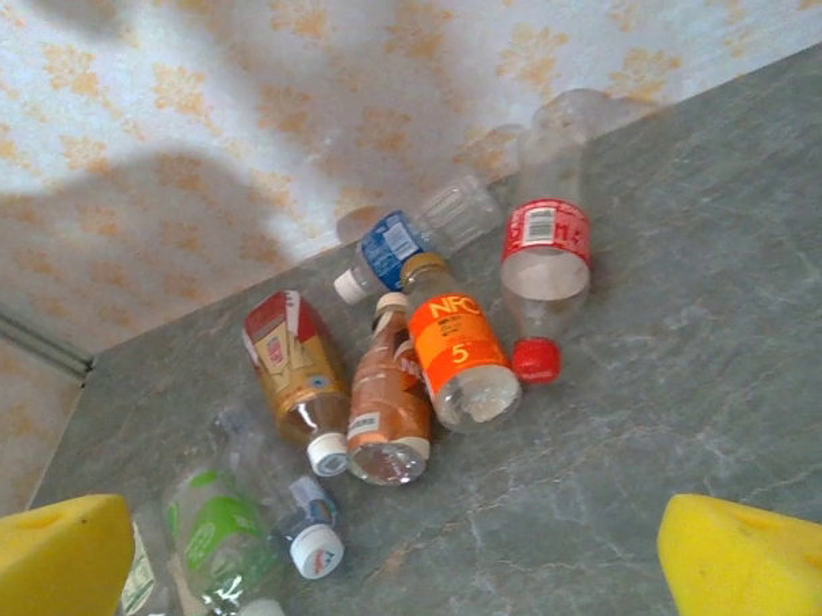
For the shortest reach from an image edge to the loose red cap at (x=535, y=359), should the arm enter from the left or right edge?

Right.

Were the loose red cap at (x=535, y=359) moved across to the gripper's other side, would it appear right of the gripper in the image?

No.

